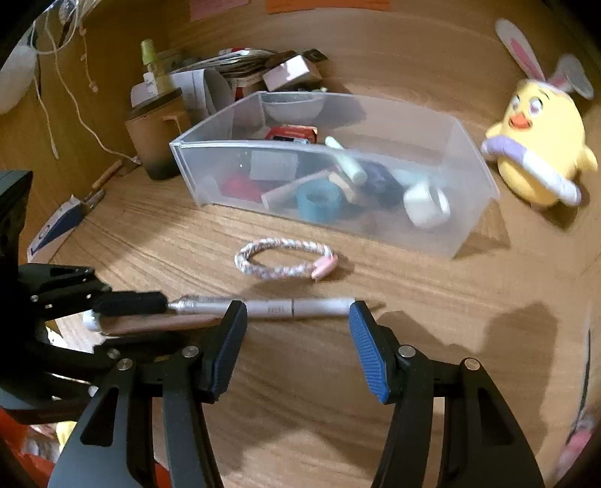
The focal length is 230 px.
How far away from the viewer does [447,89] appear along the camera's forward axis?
24.2 cm

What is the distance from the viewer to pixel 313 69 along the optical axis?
0.28m

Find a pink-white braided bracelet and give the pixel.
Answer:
(286,259)

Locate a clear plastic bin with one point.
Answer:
(319, 150)

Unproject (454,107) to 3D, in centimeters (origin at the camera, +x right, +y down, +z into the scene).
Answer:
(25.7, -23.0, 25.7)

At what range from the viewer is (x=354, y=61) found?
27.6 cm

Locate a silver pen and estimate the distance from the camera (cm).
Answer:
(271,308), 14.3 cm

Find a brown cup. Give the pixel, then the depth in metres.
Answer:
(158, 143), 0.236 metres

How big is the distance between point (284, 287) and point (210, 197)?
0.12m

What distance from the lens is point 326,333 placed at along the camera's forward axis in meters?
0.14

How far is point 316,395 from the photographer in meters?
0.11

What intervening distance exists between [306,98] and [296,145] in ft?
0.53

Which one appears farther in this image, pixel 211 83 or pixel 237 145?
pixel 211 83

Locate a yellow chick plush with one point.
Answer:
(541, 150)

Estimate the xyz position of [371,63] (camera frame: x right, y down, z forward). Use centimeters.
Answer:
(12.1, -29.7, 26.7)

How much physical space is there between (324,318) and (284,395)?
0.181ft

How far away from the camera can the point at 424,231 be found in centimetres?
15.1

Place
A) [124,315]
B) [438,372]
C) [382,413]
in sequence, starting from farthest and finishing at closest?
[124,315] > [382,413] > [438,372]

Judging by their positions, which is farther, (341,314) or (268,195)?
(268,195)

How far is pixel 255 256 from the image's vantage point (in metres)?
0.18

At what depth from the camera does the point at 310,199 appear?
0.17 m

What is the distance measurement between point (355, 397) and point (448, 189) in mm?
134
